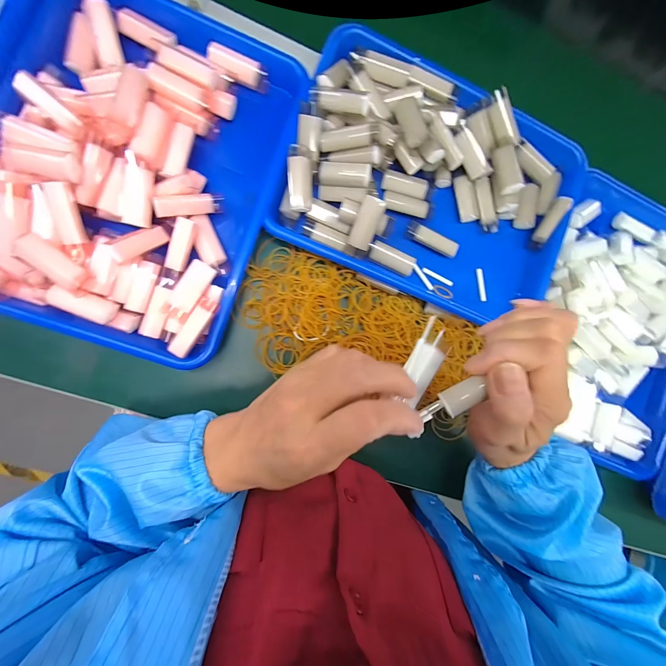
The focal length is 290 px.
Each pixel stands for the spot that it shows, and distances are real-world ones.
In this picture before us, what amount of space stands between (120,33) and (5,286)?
0.26m

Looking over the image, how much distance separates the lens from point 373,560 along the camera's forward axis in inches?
7.78

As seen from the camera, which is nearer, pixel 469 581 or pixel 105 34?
pixel 469 581

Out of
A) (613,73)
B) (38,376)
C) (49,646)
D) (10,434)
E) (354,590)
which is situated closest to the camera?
(49,646)

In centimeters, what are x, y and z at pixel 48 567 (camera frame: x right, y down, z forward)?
(-17.3, 14.3, 17.5)

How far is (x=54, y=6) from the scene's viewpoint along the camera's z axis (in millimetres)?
261

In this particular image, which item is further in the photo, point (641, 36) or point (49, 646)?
point (641, 36)

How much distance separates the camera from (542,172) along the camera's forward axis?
1.118 feet

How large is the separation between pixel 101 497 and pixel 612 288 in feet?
1.74

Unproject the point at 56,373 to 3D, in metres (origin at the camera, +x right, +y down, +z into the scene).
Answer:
(-0.278, 0.040, 0.288)

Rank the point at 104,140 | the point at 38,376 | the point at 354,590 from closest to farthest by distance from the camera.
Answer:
the point at 354,590
the point at 104,140
the point at 38,376

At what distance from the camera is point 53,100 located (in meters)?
0.24

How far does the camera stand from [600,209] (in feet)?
1.17

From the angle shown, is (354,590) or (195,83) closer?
(354,590)

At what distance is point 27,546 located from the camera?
186 millimetres

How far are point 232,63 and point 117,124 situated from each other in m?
0.13

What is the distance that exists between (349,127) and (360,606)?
0.40 m

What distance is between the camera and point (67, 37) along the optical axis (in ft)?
0.89

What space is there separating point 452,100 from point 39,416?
5.685ft

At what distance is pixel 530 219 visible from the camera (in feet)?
1.12

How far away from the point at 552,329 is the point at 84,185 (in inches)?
14.91

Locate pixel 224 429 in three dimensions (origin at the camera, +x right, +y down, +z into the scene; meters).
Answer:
(-0.081, 0.072, 0.214)

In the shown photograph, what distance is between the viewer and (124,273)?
272 mm
